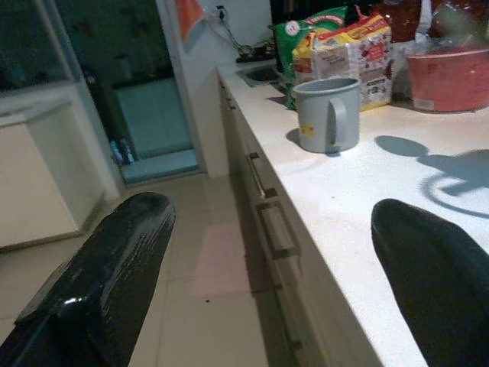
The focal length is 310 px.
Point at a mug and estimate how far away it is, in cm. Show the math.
Position in the image: (328, 115)
Edges: (298, 119), (359, 111)
Size in pixels = √((359 - 298)² + (119 - 111)²) = 62 px
Physical size ≈ 7.4 cm
Distance from the camera = focal length · physical size / size in pixels = 310 · 7.4 / 62 = 37.0 cm
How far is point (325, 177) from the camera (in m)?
0.340
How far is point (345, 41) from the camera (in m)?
0.483
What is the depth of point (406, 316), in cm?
8.2
